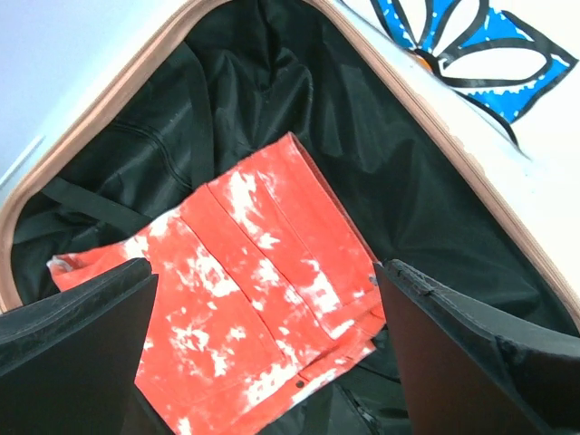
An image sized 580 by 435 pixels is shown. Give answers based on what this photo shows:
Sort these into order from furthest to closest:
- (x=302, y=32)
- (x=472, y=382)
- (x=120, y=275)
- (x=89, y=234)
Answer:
(x=89, y=234) → (x=302, y=32) → (x=120, y=275) → (x=472, y=382)

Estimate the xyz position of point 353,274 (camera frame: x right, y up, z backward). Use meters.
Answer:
(0.052, -0.046, -0.321)

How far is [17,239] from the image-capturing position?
37.3 cm

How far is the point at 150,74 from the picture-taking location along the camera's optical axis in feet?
1.058

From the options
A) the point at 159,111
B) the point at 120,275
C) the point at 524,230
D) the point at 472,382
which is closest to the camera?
the point at 472,382

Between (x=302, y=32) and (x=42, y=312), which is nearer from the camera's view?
(x=42, y=312)

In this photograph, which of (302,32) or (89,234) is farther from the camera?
(89,234)

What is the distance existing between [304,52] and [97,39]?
0.224 meters

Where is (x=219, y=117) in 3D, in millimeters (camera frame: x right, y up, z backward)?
(-66, 93, -366)

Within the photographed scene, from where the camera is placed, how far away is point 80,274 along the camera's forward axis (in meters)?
0.388

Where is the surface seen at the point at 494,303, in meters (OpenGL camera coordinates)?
(0.164, -0.069, -0.317)

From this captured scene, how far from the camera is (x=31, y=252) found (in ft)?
1.272

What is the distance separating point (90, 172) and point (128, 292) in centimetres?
30.3

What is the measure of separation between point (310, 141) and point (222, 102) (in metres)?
0.090

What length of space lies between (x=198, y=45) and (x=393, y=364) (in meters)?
0.330

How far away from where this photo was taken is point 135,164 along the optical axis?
395 millimetres

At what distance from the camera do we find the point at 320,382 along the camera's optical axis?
0.343 m

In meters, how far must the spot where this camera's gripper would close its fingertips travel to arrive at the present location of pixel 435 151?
0.190

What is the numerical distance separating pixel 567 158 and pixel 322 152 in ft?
0.688

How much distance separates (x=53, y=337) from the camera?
83 mm

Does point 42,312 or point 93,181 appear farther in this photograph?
point 93,181

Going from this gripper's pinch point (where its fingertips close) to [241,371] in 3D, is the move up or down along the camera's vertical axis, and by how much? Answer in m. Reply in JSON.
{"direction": "down", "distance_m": 0.122}

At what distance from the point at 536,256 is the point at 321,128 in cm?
20.4

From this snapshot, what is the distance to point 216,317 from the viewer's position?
362 millimetres

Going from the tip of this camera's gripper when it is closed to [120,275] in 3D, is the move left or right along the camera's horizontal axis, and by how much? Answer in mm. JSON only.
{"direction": "left", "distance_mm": 44}

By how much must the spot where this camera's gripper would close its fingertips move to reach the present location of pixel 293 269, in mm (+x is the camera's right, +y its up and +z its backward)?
(12, -26, -186)

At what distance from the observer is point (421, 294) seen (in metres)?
0.110
